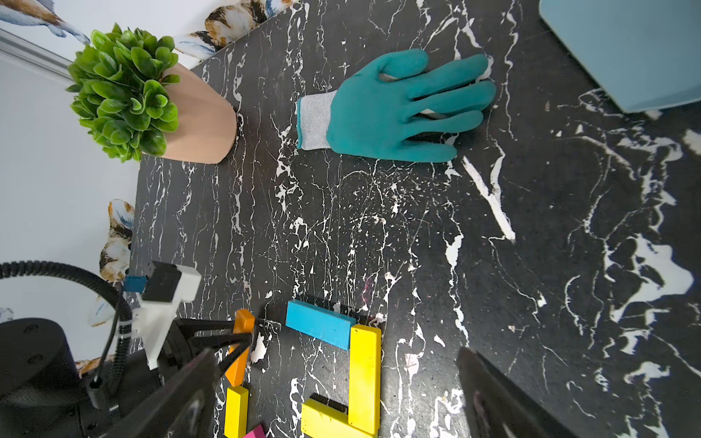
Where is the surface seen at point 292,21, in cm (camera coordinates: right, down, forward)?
(-9.0, -28.3, 37.7)

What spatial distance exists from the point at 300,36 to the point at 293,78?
59 mm

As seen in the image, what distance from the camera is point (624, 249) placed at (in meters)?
0.18

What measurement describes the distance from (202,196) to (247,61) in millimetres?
240

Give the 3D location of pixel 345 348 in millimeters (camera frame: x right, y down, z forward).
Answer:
(-6, 131, 265)

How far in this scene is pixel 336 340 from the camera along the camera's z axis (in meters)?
0.27

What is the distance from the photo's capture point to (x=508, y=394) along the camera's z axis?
72 mm

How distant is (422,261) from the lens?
24.9cm

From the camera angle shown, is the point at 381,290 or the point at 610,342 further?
the point at 381,290

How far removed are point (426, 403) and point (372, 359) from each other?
0.06 m

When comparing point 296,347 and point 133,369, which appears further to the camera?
point 296,347

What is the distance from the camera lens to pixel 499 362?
8.29 inches

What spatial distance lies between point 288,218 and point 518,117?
10.85 inches

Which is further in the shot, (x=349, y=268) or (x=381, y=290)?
(x=349, y=268)

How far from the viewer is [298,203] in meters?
0.34

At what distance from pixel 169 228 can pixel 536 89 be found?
0.62 m

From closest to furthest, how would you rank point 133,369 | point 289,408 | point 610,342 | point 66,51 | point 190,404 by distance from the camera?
point 190,404 < point 610,342 < point 133,369 < point 289,408 < point 66,51

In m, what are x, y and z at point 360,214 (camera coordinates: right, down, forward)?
(0.010, -0.004, 0.288)

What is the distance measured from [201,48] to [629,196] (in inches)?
26.54

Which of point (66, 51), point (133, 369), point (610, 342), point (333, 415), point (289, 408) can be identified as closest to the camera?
point (610, 342)

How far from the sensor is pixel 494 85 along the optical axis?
0.23m

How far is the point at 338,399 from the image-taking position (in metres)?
0.28

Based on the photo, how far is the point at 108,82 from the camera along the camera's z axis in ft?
0.83
